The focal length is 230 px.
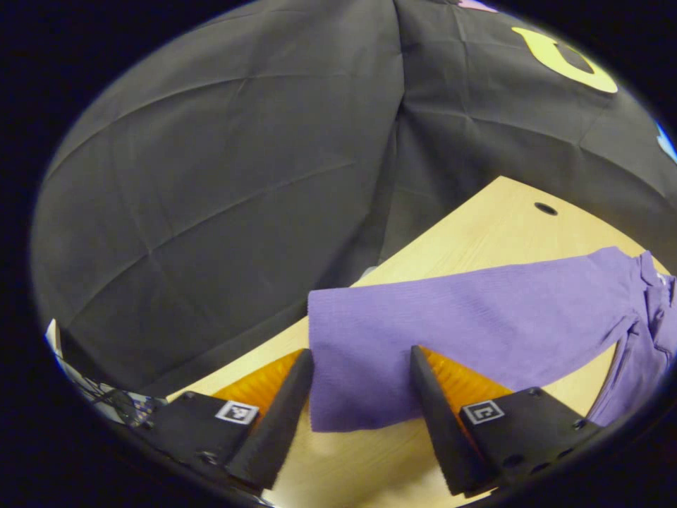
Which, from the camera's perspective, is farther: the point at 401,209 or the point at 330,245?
the point at 401,209

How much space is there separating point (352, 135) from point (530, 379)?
2.641 ft

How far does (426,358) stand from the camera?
0.13 metres

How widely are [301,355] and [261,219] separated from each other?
536 millimetres

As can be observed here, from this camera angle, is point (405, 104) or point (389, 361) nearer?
point (389, 361)

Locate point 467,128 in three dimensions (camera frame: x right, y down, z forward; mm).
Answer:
(425, -501, 570)

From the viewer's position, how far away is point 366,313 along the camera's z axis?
0.622 feet

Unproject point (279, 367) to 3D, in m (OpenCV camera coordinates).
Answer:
(-0.039, 0.078, 0.120)

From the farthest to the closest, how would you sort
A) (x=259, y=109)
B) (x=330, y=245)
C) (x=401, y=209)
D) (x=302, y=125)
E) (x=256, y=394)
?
(x=401, y=209) → (x=330, y=245) → (x=302, y=125) → (x=259, y=109) → (x=256, y=394)

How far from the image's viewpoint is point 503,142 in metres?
0.49

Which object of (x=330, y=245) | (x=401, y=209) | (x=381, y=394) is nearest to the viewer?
(x=381, y=394)

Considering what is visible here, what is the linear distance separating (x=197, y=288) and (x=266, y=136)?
497 millimetres

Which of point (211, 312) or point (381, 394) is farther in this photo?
point (211, 312)

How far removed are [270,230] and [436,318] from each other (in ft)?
1.84

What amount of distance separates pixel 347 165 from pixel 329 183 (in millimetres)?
99

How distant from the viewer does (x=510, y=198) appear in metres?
0.44

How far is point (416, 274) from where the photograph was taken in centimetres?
27.6

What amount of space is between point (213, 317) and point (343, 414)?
0.64 m

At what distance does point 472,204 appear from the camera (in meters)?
0.42

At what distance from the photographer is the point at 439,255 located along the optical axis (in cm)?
29.9

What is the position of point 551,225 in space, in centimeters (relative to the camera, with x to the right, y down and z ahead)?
(46.7, -7.8, 32.8)

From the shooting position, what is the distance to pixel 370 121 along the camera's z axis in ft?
2.21

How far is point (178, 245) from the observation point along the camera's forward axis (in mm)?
466
